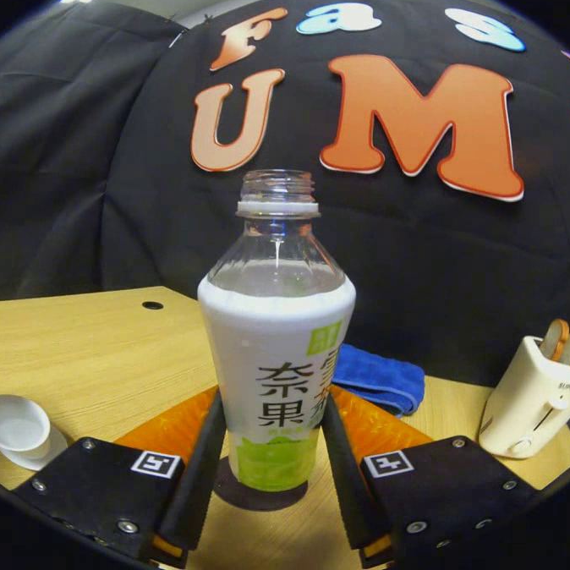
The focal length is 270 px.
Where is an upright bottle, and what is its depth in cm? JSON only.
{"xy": [275, 358], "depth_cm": 8.0}
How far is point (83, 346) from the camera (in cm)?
35.5
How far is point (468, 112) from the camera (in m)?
0.277
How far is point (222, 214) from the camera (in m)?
0.570
